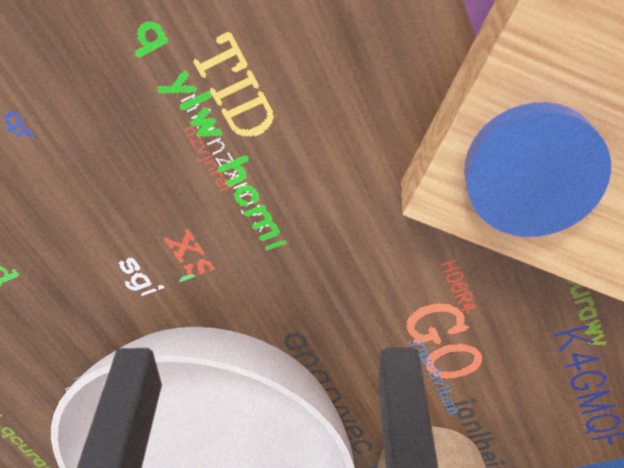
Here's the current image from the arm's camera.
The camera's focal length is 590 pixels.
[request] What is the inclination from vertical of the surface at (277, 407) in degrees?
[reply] 90 deg
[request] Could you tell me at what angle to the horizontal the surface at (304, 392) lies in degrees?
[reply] 80 deg
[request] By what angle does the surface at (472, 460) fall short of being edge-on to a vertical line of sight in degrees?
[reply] 7 deg
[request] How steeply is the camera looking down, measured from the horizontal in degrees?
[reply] 58 deg
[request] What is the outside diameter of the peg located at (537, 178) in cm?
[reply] 3 cm
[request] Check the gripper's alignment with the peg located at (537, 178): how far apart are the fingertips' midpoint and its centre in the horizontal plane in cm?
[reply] 6 cm
